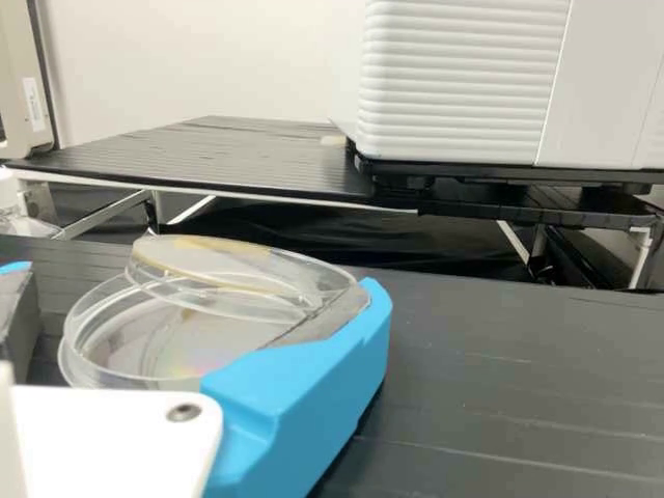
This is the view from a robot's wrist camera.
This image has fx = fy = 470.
Q: Which one is closer to the lens, the spot at pixel 587,275 or the spot at pixel 563,47, in this image?
A: That would be the spot at pixel 563,47.
Q: The spot at pixel 651,348 is how far from the camera?
A: About 18.4 centimeters.
Q: How far into the scene is the spot at pixel 537,21, counting from the camera?
A: Depth: 30.4 centimeters.
Q: If you measured straight from the spot at pixel 537,21 to the spot at pixel 389,33 with a ruler, what would you get?
A: They're about 9.6 centimeters apart.
